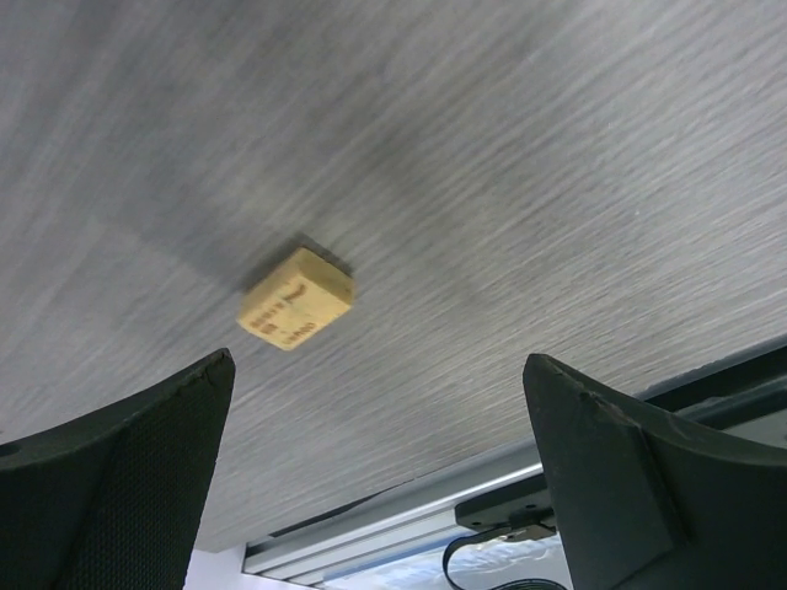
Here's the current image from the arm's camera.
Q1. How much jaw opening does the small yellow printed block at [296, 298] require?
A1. approx. 24 mm

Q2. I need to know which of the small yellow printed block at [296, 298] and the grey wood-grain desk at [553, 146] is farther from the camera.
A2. the small yellow printed block

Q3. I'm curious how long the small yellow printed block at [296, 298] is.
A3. approx. 35 mm

